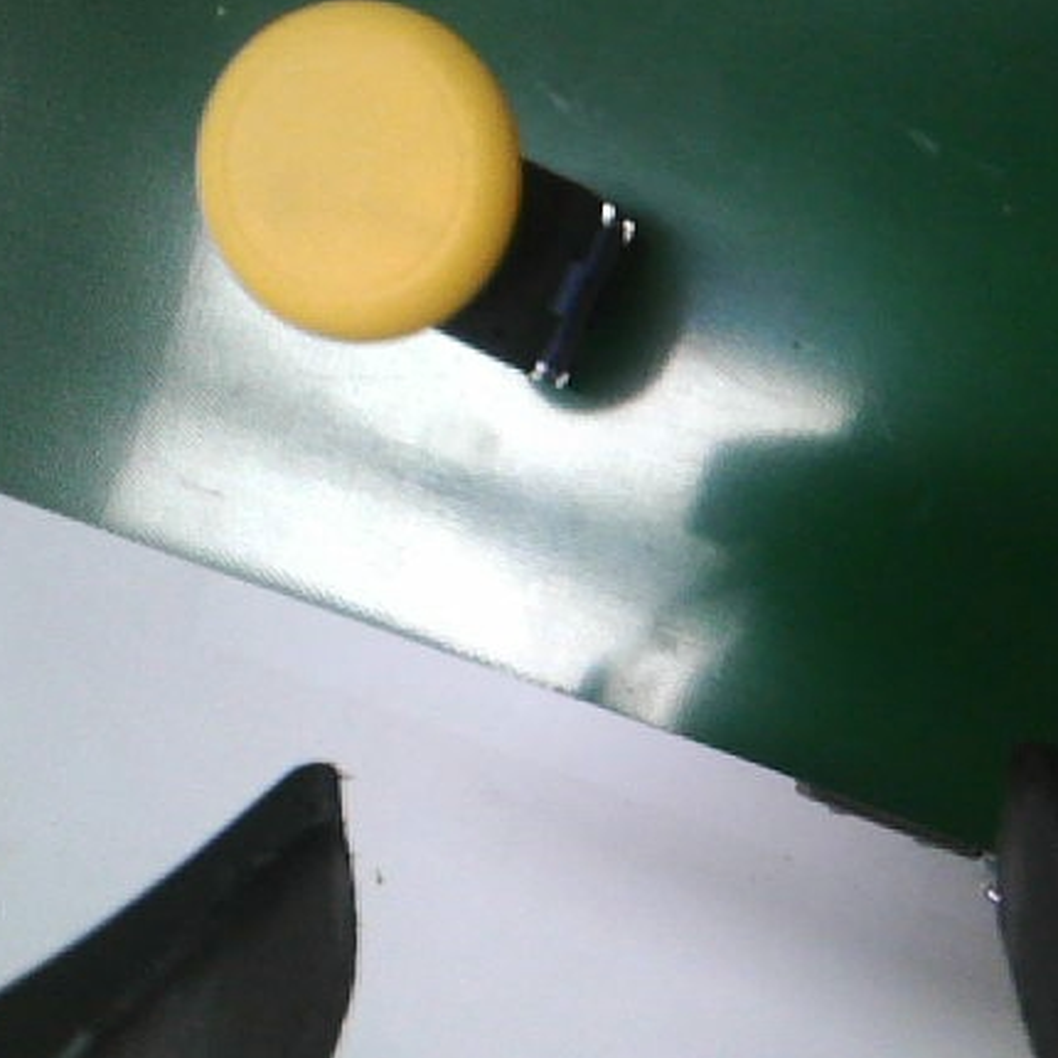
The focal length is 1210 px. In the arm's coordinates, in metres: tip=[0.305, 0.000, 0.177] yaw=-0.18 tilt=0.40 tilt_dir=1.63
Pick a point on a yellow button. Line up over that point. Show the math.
Yellow button: pixel (357, 151)
Spot straight below the gripper: (750, 716)
Error right in the image ≈ -0.038 m
Error up in the image ≈ 0.074 m
Image right, in the arm's axes = (cos(yaw), sin(yaw)) = (cos(-0.18), sin(-0.18)) = (0.984, -0.179)
Image up, in the arm's axes = (-sin(yaw), cos(yaw)) = (0.179, 0.984)
Move = error right * image right + error up * image up = -0.038 * (0.984, -0.179) + 0.074 * (0.179, 0.984) = (-0.024, 0.080) m
New position = tip + move = (0.305, 0.000) + (-0.024, 0.080) = (0.281, 0.080) m
Distance to move = sqrt((-0.024)^2 + 0.080^2) = 0.084 m
Lined up to begin with (within 0.02 m)? 0.084 >= 0.02, so no
